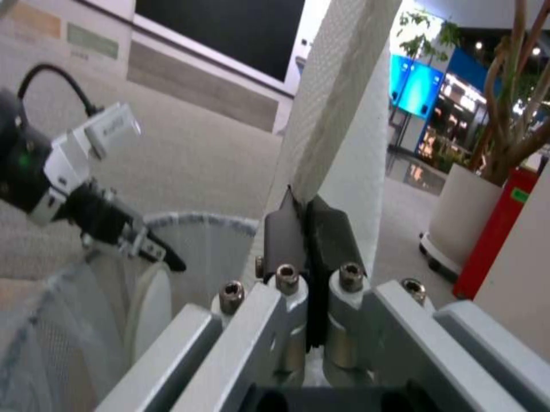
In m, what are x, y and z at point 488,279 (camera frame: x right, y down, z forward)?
(0.962, 0.260, 1.253)

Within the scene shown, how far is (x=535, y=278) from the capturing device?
3.665 feet

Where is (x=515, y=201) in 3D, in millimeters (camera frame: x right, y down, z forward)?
(1163, -5, 1346)

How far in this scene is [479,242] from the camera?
57.37 inches

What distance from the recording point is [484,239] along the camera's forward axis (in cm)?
143.7

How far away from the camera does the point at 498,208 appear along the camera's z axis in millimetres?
1411

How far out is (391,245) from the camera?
67.32 inches

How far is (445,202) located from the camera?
1715 mm

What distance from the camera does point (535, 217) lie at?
3.750 feet

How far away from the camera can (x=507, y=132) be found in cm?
160.3

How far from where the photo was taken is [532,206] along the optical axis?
1.151 meters
